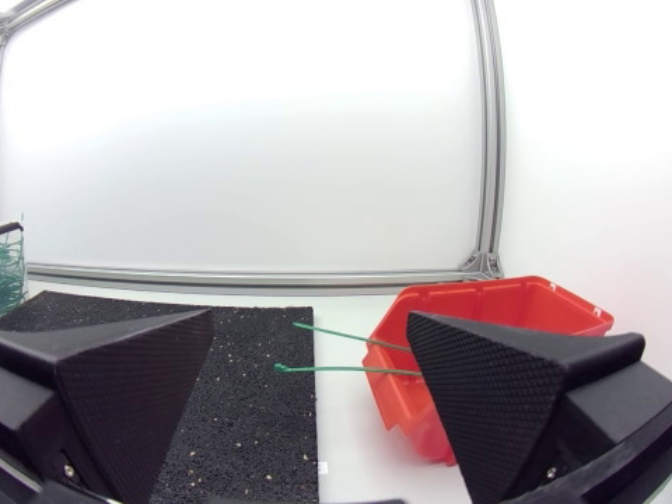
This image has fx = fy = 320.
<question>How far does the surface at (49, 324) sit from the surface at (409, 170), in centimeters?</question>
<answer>approx. 73.2 cm</answer>
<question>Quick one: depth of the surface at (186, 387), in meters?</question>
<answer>approx. 0.091 m</answer>
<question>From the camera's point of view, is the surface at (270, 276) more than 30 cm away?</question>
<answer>yes</answer>
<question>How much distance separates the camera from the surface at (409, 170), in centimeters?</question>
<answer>approx. 60.6 cm</answer>
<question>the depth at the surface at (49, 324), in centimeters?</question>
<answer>approx. 36.5 cm</answer>
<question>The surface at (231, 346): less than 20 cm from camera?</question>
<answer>no</answer>
